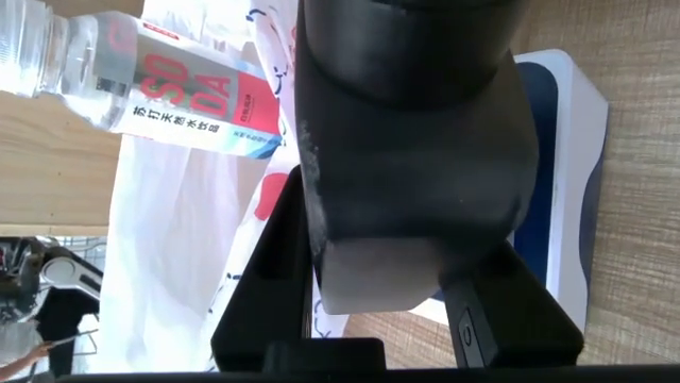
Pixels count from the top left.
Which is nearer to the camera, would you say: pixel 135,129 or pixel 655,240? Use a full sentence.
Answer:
Of pixel 135,129 and pixel 655,240, the lower depth value goes to pixel 655,240.
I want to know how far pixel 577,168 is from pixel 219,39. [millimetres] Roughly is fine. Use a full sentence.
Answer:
The straight-line distance between pixel 577,168 and pixel 219,39 is 270 mm.
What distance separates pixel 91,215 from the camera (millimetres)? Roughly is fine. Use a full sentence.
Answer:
The depth of pixel 91,215 is 580 mm.
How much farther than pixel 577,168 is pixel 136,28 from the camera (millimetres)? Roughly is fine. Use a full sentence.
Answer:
The difference in camera distance, pixel 136,28 minus pixel 577,168, is 40 mm.
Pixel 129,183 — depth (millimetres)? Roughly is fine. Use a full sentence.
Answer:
Pixel 129,183 sits 260 mm from the camera.
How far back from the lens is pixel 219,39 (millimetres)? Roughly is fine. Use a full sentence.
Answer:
Seen from the camera, pixel 219,39 lies at a depth of 283 mm.
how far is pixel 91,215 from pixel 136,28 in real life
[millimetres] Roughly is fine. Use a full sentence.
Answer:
The estimated distance from pixel 91,215 to pixel 136,28 is 546 mm.
